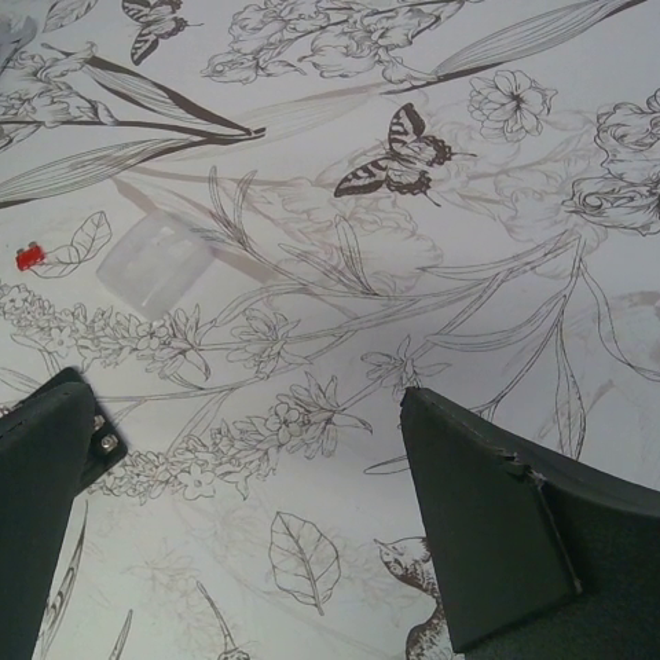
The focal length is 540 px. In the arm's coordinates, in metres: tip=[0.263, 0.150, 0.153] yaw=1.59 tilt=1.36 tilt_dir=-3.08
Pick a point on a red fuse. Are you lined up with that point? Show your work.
Red fuse: at (28, 256)
Going straight down, the gripper lands at: (300, 496)
Gap right in the picture ≈ -0.185 m
Gap up in the picture ≈ 0.169 m
Picture right, in the arm's axes = (cos(yaw), sin(yaw)) = (cos(1.59), sin(1.59)) = (-0.019, 1.000)
Picture up, in the arm's axes = (-sin(yaw), cos(yaw)) = (-1.000, -0.019)
Move = gap right × picture right + gap up × picture up = -0.185 × (-0.019, 1.000) + 0.169 × (-1.000, -0.019) = (-0.165, -0.188) m
Target = tip + move = (0.263, 0.150) + (-0.165, -0.188) = (0.098, -0.038) m
Distance to move = √((-0.165)² + (-0.188)²) = 0.250 m
Lined up (within 0.02 m)? 0.250 ≥ 0.02, so no
